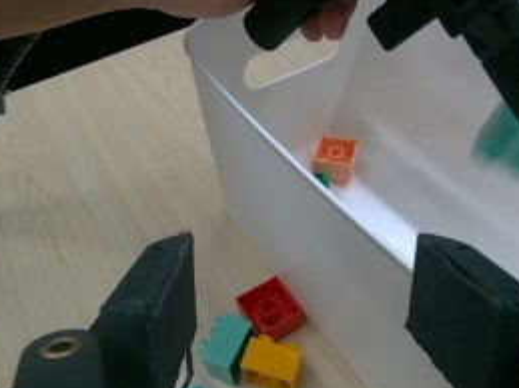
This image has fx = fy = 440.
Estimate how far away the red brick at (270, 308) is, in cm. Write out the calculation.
True span: about 3.6 cm
Opposite edges: (256, 286), (287, 333)
Span in pixels = sqrt((287 - 256)^2 + (333 - 286)^2) = 56 px
Distance from the camera = focal length * true span / span in pixels = 440 * 3.6 / 56 = 28.3 cm
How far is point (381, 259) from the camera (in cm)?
15.1
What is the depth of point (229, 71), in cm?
28.0
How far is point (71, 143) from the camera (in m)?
0.421
